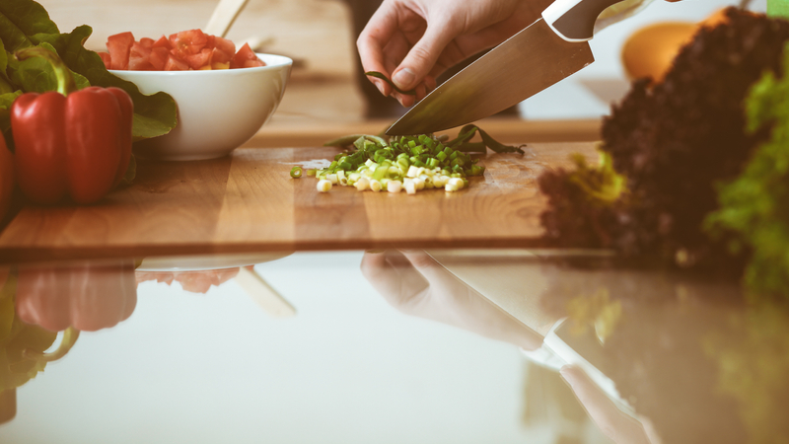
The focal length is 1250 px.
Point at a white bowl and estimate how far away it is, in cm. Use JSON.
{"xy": [213, 107], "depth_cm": 102.2}
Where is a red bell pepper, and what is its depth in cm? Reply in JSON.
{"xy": [71, 138], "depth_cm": 86.9}
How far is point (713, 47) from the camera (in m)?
0.72
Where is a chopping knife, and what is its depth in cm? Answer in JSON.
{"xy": [528, 55], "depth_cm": 98.0}
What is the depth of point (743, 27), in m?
0.72
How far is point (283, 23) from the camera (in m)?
1.80
